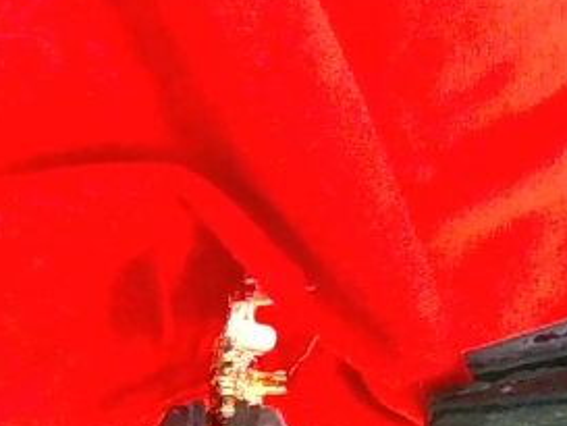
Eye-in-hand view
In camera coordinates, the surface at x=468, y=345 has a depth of 24.5 cm.
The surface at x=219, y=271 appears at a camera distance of 16.6 cm.
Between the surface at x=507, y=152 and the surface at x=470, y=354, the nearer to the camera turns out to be the surface at x=470, y=354.
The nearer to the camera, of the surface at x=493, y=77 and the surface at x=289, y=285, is the surface at x=289, y=285.
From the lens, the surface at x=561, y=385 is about 12.4 cm away.
